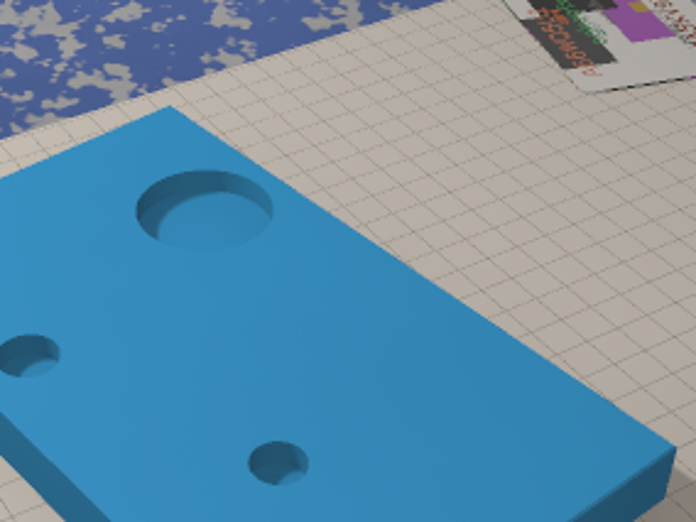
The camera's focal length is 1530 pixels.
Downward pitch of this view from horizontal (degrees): 38
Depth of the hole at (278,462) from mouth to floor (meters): 0.006
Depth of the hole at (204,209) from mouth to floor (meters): 0.006
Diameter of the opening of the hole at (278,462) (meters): 0.012
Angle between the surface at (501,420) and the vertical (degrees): 90
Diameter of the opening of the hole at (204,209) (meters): 0.032
